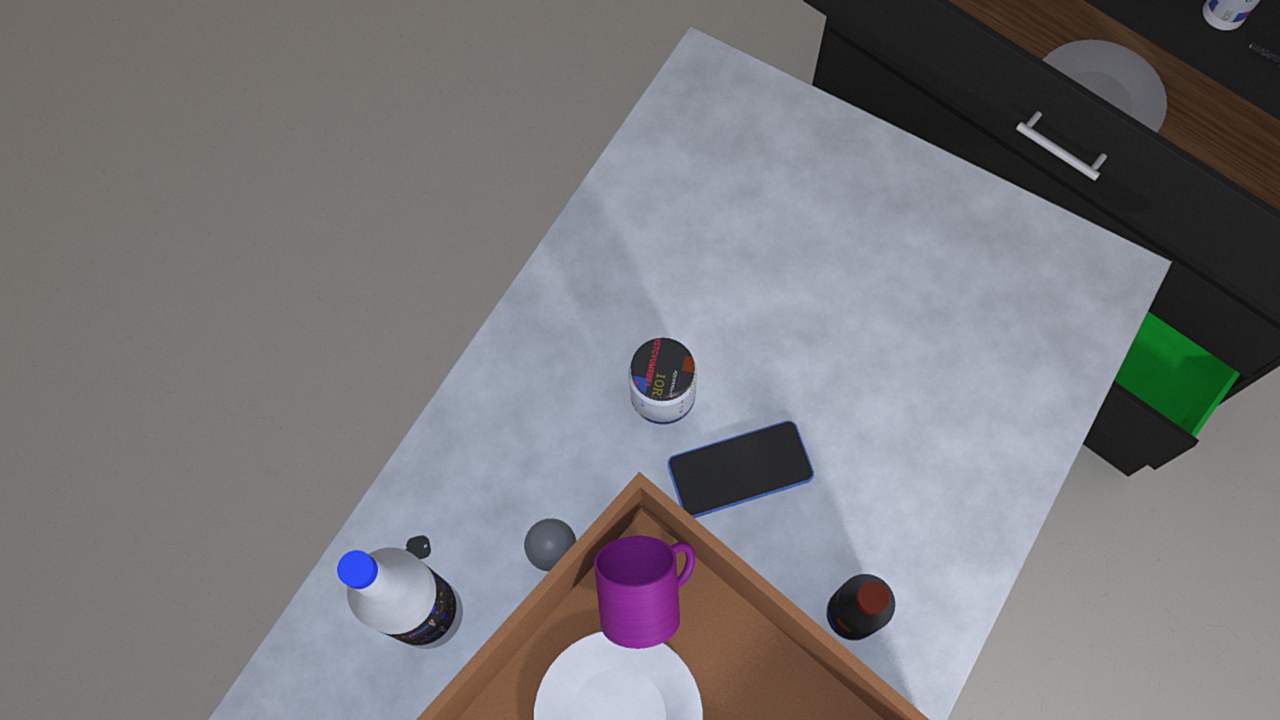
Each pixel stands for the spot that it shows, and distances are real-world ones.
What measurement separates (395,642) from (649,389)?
0.39 metres

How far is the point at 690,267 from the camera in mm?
1342

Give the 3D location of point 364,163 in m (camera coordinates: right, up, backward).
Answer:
(-0.563, 0.401, -2.284)

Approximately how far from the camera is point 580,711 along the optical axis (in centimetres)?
116.6

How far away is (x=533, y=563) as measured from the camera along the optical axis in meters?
1.19

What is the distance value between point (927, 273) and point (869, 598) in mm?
436

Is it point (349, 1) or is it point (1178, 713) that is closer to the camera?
point (1178, 713)

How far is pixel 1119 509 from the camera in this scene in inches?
79.12

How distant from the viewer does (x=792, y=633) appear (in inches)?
45.46

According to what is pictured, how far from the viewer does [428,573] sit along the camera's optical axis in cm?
105.1

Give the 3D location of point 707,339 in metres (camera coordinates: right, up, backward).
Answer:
(0.079, 0.024, -1.310)

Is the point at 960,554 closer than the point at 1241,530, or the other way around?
the point at 960,554

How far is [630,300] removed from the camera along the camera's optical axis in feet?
4.36

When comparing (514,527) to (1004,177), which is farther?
(1004,177)

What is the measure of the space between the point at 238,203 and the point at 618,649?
1475mm

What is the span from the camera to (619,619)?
112.3 cm

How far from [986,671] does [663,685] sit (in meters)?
0.96
